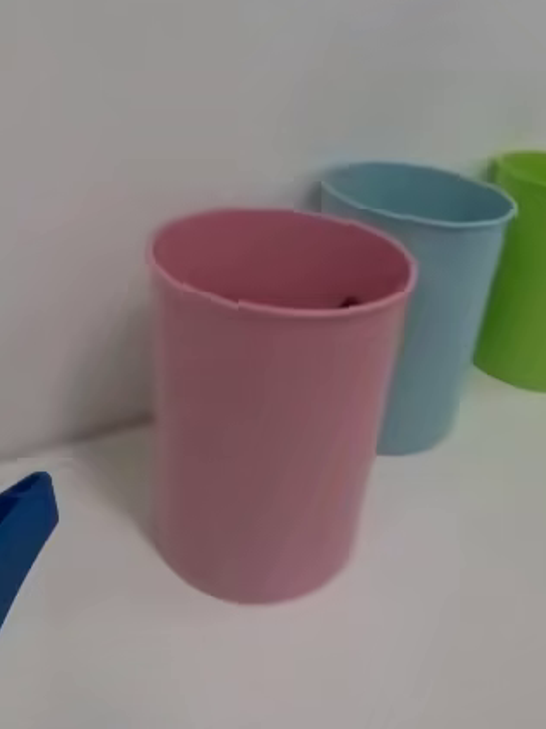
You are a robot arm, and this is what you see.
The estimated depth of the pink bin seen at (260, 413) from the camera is 386 millimetres.
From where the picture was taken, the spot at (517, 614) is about 474 millimetres away.
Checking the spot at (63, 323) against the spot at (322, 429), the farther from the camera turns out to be the spot at (63, 323).
